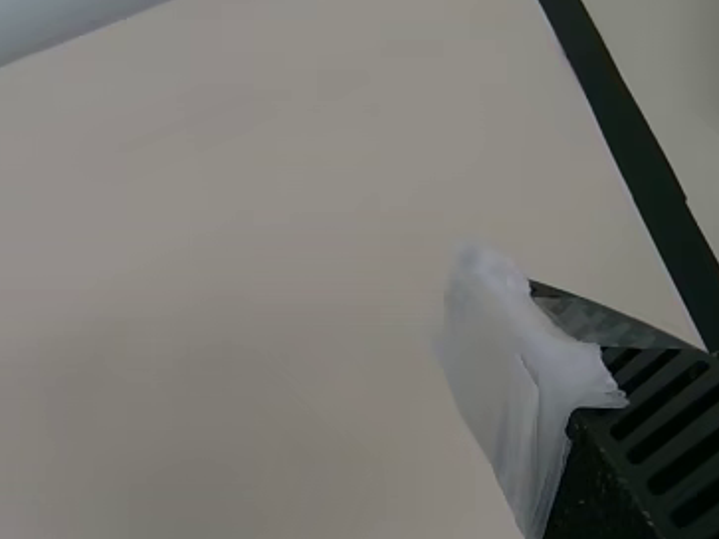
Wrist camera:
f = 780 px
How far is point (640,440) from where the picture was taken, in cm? approx. 8.3 cm
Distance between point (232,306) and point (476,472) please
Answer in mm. approx. 145 mm
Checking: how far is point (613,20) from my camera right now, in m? approx. 0.424 m
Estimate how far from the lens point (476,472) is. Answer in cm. approx. 31.1 cm
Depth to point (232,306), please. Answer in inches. approx. 15.1 in
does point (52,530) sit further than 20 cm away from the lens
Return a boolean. true
